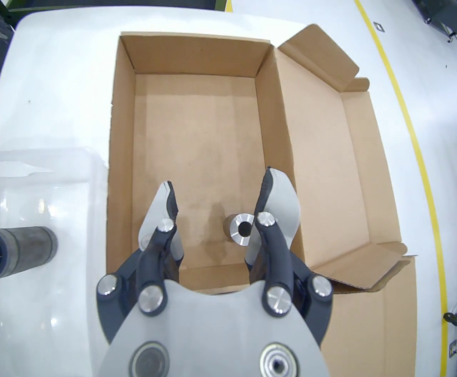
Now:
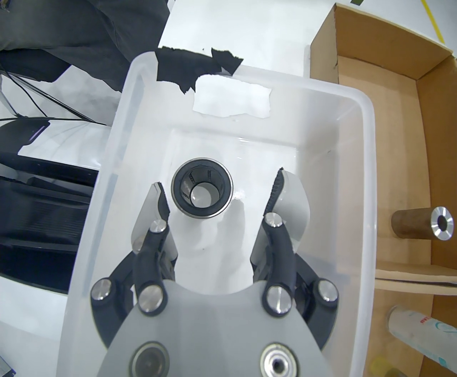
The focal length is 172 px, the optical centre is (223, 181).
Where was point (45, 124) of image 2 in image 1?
out of view
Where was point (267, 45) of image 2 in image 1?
[91, 80]
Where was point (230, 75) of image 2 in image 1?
out of view
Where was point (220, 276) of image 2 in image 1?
[66, 310]
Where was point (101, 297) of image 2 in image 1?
on the gripper
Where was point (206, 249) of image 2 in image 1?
[50, 290]
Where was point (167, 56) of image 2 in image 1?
out of view
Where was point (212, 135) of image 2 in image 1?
[39, 186]
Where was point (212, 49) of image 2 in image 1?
out of view
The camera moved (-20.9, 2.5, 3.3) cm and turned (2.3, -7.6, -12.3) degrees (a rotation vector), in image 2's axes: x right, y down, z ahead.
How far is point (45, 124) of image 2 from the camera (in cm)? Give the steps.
In image 1: out of view, so can't triangulate
Depth by eye ≈ 44.3 cm
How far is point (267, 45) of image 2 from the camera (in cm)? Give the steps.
In image 1: (91, 80)
Lens distortion: too large to triangulate
Depth by eye ≈ 26.0 cm
